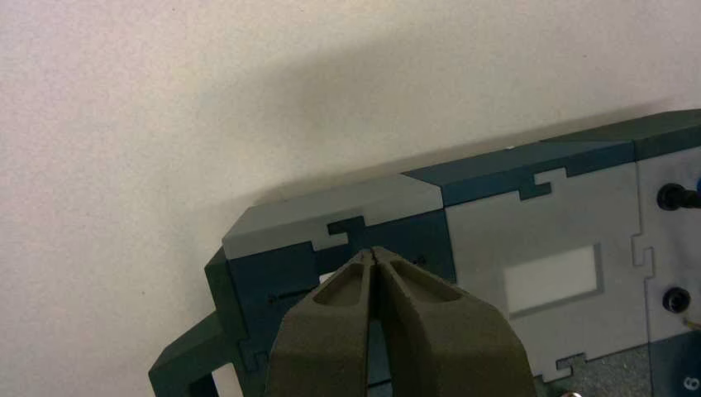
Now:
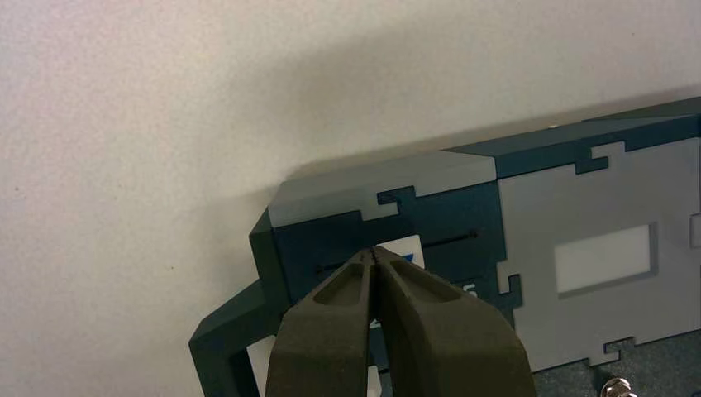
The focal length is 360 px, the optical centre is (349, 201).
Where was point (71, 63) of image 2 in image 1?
[37, 96]
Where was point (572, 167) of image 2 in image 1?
[516, 193]
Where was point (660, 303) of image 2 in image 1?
[607, 320]
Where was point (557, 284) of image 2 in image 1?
[508, 304]
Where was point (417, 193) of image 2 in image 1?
[367, 222]
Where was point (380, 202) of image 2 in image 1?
[331, 232]
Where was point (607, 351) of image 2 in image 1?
[559, 368]
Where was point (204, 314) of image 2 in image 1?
[176, 337]
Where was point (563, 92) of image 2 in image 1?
[521, 112]
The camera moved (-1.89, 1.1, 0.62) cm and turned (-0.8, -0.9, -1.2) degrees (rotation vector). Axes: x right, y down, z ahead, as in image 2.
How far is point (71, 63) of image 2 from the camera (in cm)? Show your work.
Same point in image 1: (37, 96)
Lens distortion: small
Without the rotation = (37, 96) rotated by (0.8, 0.9, 1.2) degrees = (48, 86)
Parallax in x = 48 - 71 = -23 px
Pixels from centre = 48 - 349 = -301 px
Depth = (focal length * move right - pixels from centre * move ahead) / parallax = (360 * (-1.89) - (-301) * 0.62) / (-23) = (-680.4 - (-186.62)) / (-23) = -493.78 / (-23) = 21.5 cm
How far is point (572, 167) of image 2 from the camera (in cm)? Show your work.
Same point in image 1: (516, 193)
Lens distortion: small
Without the rotation = (516, 193) rotated by (0.8, 0.9, 1.2) degrees = (523, 191)
Parallax in x = 523 - 572 = -49 px
Pixels from centre = 523 - 349 = 174 px
Depth = (focal length * move right - pixels from centre * move ahead) / parallax = (360 * (-1.89) - 174 * 0.62) / (-49) = (-680.4 - 107.88) / (-49) = -788.28 / (-49) = 16.1 cm
